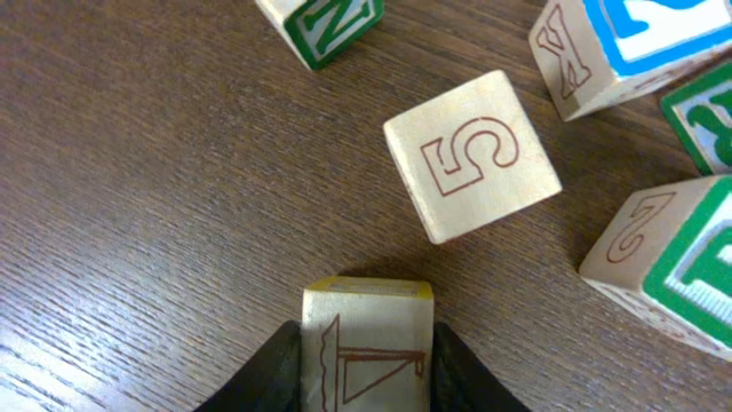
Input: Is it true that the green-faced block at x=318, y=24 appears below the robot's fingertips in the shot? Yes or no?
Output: no
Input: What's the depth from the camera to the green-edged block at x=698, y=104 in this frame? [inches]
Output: ~3.9 in
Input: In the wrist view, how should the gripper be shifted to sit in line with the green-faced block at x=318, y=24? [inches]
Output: left: 0.5 in, then up: 2.9 in
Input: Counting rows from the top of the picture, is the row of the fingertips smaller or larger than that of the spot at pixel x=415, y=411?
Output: smaller
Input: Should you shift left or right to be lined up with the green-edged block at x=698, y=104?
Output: right
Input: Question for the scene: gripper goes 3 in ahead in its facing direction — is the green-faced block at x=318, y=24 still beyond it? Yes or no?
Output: no
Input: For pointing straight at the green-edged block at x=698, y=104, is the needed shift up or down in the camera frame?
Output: up
